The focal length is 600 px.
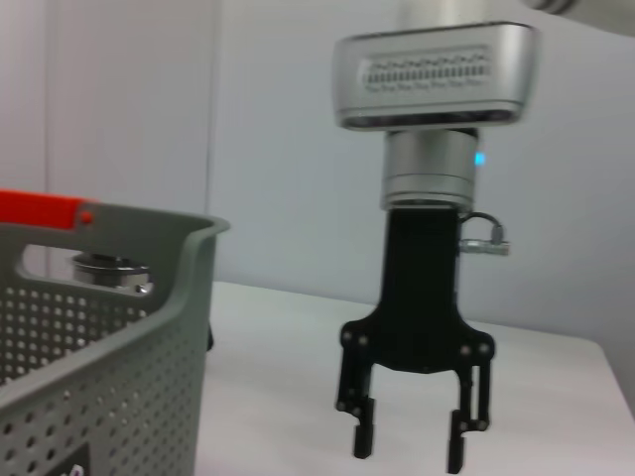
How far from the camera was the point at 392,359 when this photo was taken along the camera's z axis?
35.7 centimetres

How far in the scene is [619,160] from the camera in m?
0.79

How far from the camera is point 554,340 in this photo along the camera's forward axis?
82.2 cm

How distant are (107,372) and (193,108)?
27.04 inches

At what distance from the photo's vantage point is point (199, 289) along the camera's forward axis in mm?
355

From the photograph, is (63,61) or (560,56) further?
(560,56)

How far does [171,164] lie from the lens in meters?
0.86

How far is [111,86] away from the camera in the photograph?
70.3cm

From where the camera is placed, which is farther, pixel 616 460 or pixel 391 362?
pixel 616 460

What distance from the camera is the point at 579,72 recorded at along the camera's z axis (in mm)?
787

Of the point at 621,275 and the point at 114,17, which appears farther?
the point at 621,275

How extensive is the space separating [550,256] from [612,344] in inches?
5.75

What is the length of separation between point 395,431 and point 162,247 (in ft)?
0.89

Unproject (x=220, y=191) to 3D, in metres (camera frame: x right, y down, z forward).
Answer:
(-0.147, -0.082, 0.976)

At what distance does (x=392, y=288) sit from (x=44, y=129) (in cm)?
42.4

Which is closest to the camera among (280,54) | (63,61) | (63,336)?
(63,336)

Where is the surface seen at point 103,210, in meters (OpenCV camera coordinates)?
(-0.146, -0.022, 0.427)

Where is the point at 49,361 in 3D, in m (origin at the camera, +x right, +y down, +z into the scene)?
(-0.196, 0.089, 0.455)

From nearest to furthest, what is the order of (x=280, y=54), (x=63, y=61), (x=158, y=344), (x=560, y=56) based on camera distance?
(x=158, y=344)
(x=63, y=61)
(x=560, y=56)
(x=280, y=54)

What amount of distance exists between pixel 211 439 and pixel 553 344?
507 millimetres

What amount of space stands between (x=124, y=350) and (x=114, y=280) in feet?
1.03

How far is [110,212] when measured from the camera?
42.4 cm

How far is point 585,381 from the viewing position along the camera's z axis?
692mm
